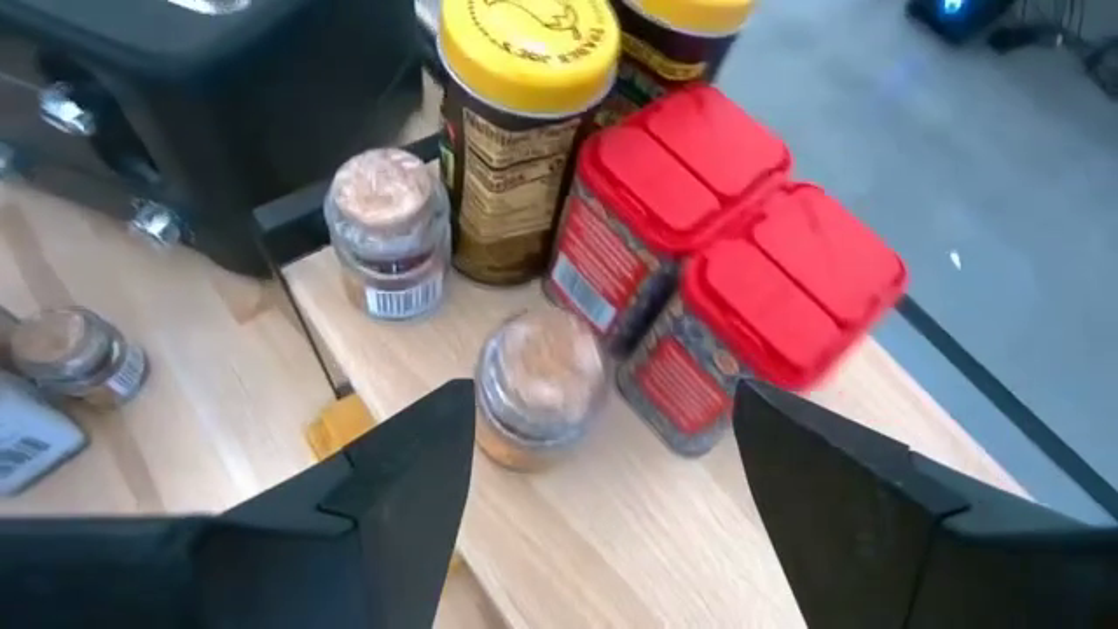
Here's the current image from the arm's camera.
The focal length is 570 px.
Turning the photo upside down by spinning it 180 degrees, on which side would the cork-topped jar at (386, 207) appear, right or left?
Right.
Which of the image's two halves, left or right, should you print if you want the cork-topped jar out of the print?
Right.
